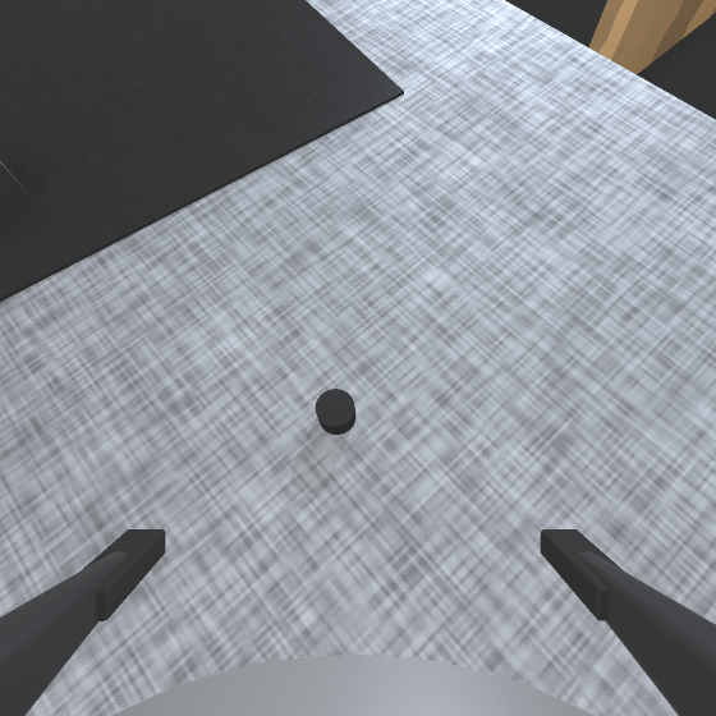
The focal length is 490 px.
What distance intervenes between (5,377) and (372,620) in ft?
0.84

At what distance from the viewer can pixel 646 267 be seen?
1.025 feet

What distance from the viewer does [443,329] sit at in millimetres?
300

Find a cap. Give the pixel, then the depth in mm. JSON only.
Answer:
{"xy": [335, 411], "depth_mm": 263}

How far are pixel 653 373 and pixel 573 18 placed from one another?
1651mm

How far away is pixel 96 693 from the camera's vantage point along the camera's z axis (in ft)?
0.75

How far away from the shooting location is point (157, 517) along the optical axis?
260 mm

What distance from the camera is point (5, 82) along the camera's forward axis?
405mm

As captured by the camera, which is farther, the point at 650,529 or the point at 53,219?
the point at 53,219

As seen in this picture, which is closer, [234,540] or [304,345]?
[234,540]

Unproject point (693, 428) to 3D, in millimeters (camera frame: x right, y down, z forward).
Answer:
(185, 39, 269)

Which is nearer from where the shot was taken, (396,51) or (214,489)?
(214,489)

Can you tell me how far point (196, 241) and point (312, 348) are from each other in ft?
0.39

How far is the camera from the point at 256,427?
0.913 feet

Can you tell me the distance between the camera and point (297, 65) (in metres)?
0.40

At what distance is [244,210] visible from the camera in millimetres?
344

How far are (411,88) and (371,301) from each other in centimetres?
19.8

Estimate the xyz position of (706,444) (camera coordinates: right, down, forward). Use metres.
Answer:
(0.190, 0.047, 0.265)
